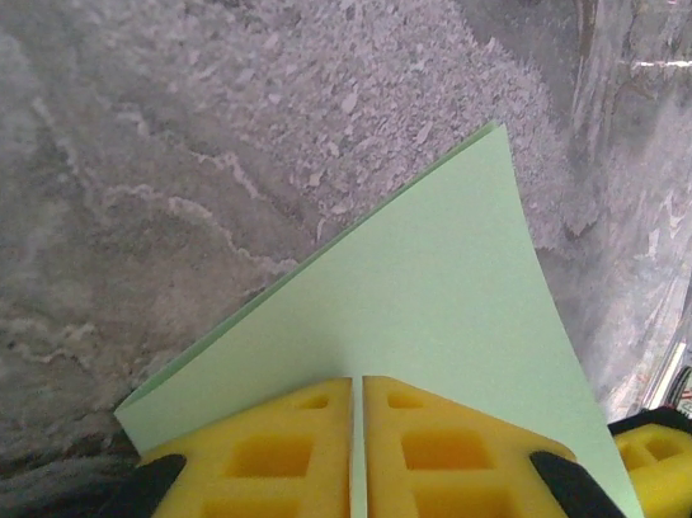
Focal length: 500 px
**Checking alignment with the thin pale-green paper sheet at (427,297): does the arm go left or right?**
right

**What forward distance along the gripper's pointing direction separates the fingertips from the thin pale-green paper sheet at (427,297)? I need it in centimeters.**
2.6

